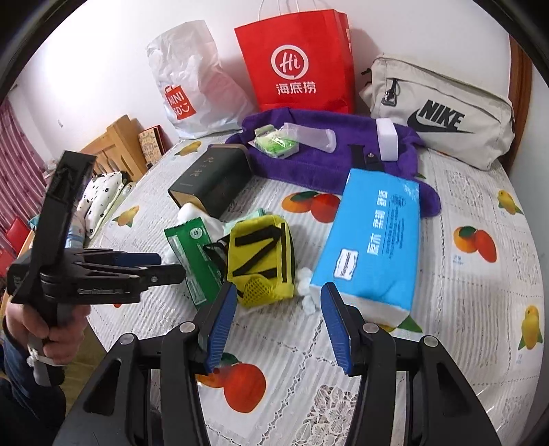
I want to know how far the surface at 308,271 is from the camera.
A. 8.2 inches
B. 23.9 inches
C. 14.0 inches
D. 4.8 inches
A
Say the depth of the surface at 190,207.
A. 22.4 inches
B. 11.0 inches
B
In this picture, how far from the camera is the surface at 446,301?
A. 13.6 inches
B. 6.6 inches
B
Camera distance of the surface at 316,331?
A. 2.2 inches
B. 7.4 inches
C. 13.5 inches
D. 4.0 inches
B
